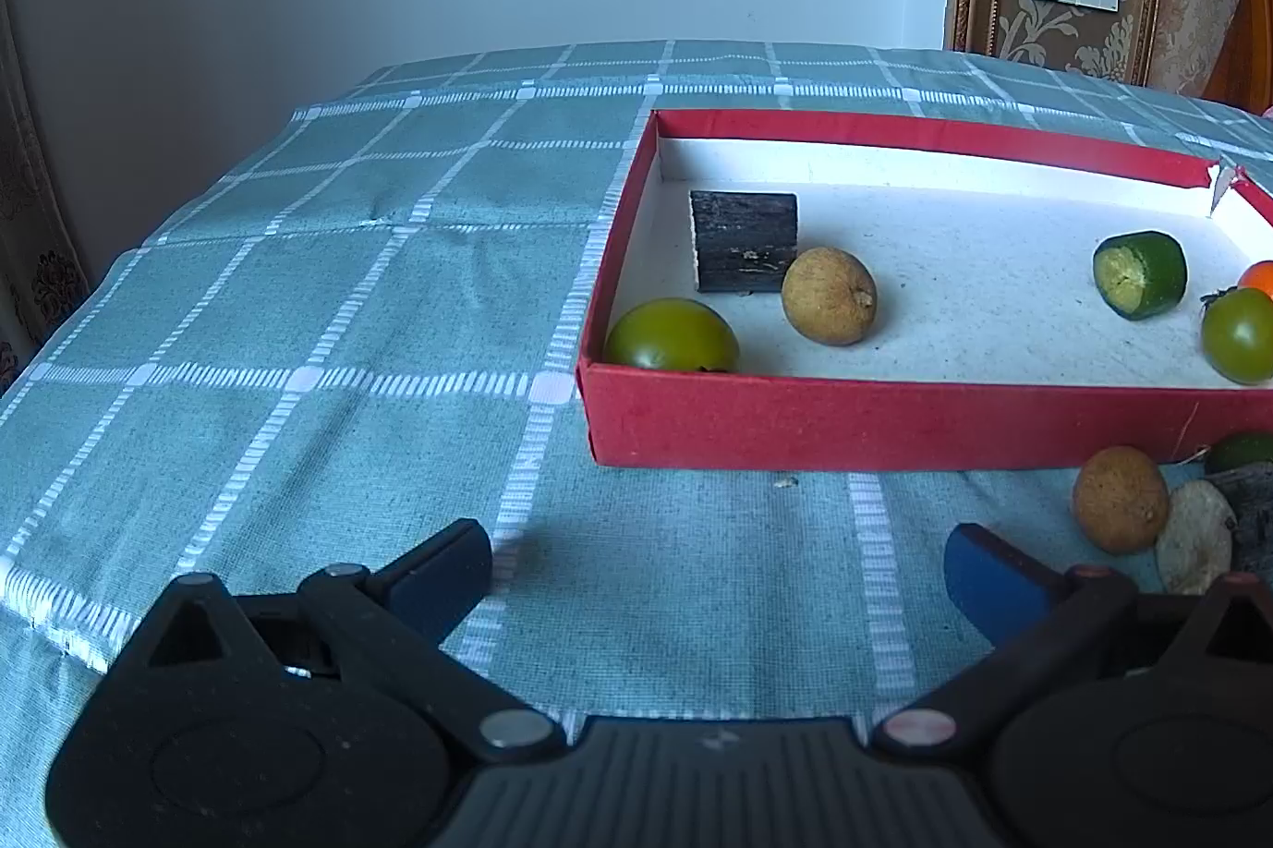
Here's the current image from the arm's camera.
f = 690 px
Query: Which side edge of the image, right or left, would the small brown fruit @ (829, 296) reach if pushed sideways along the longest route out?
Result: Left
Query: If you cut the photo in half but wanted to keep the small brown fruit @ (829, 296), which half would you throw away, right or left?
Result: Left
